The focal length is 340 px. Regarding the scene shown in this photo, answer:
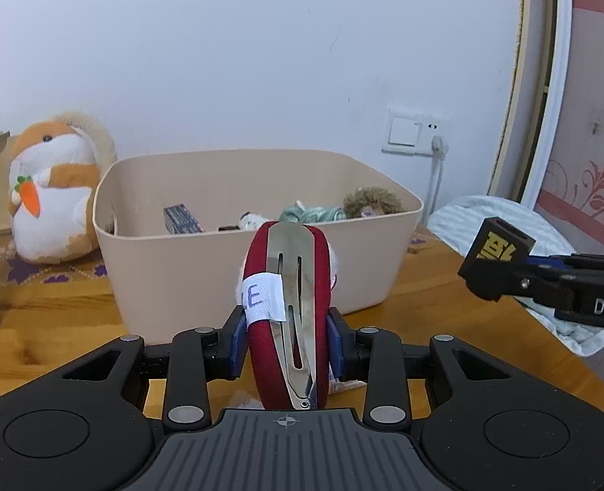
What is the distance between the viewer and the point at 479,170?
2.562 ft

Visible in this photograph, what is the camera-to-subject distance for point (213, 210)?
0.425m

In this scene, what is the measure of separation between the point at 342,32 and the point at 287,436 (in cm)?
58.8

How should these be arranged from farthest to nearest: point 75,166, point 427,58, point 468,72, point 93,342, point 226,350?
point 468,72 → point 427,58 → point 75,166 → point 93,342 → point 226,350

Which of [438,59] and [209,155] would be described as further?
[438,59]

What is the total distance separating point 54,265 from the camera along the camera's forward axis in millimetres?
341

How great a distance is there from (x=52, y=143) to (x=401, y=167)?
24.34 inches

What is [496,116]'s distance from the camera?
0.714 metres

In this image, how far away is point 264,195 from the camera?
1.460 ft

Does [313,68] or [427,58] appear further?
[427,58]

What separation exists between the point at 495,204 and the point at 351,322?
17.60 inches

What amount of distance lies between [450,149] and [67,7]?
31.02 inches

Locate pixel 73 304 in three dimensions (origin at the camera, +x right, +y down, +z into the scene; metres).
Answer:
(-0.236, 0.064, 0.294)

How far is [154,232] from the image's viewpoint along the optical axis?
0.400 m

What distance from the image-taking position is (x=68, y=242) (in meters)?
0.311

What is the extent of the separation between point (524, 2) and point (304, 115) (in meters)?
0.691

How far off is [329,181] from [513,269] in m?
0.320

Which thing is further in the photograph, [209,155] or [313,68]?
[313,68]

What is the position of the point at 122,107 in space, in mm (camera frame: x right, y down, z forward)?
(-264, -202, 426)

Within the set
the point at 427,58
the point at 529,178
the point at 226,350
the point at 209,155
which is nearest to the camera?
the point at 226,350

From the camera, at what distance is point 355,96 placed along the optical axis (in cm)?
56.1

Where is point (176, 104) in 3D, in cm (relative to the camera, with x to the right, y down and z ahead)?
(-18.7, -21.1, 45.8)

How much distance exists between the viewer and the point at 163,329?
25.5cm
